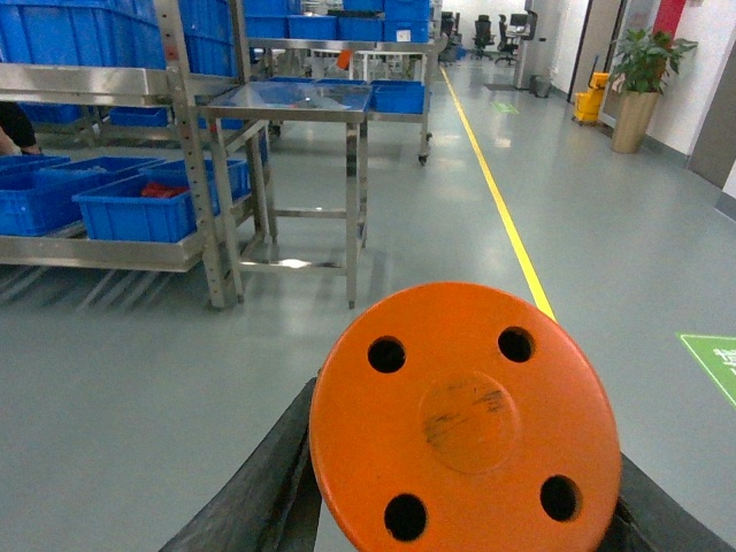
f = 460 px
[request] the depth at the spot at <221, 206>, in m?
[reply] Maybe 1.72 metres.
[request] For this image, is the spot at <230, 520> less than 0.11 metres away from the camera? Yes or no?
[reply] yes
[request] Say whether the spot at <240, 70> sits closer to the lens than the spot at <196, 135> does. Yes or no?
[reply] no
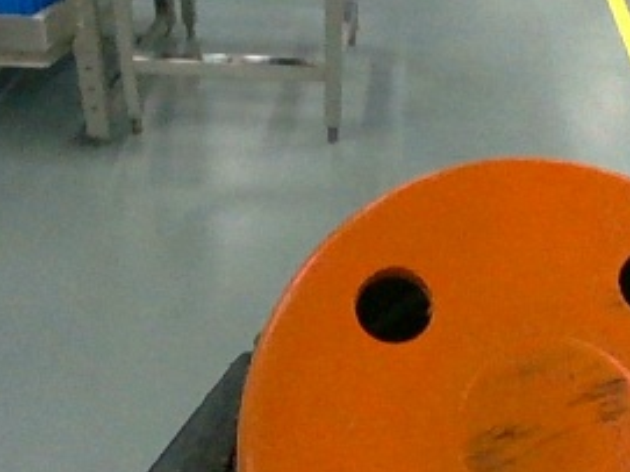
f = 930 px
[request] the depth at the spot at <196, 431>, in m?
[reply] Maybe 0.07 metres.
[request] For this image, is the spot at <352, 256> less than 0.05 metres away from the camera? Yes or no?
[reply] no
[request] Say whether the spot at <510, 347> sits closer to the lens than the spot at <131, 63> does. Yes or no?
[reply] yes
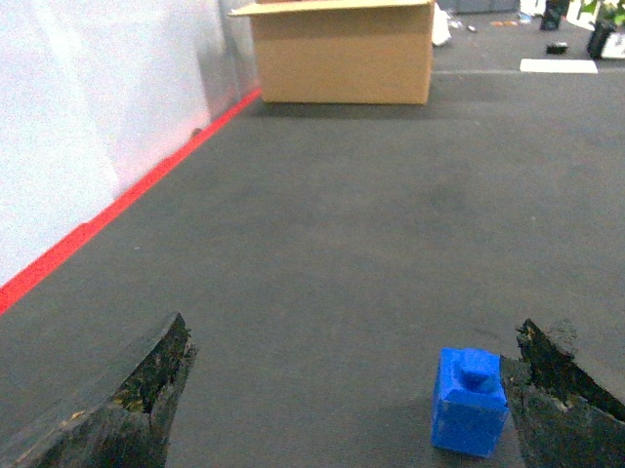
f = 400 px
[request] the depth at the spot at <446, 210>, in m?
[reply] Maybe 0.60 metres.
[request] For this image, is the spot at <143, 445> less than 0.04 metres away from the camera? Yes or no?
[reply] no
[request] Say whether the spot at <355, 297> sits closer to the lens than the spot at <471, 200> does. Yes or no?
[reply] yes
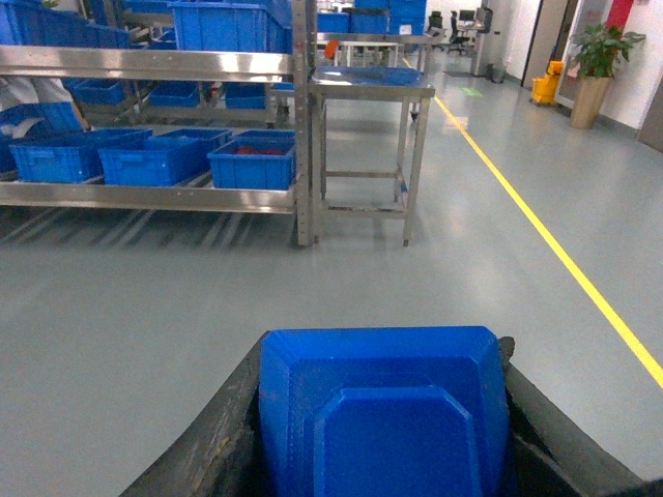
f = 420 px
[request] the depth at the spot at <150, 58>, in m?
[reply] Maybe 1.55 metres.
[request] For this image, is the spot at <41, 127> less than 1.2 metres away from the camera? Yes or no?
[reply] no
[request] Say whether the spot at <456, 385> sits closer to the lens than the spot at <35, 180> does. Yes or no?
[reply] yes
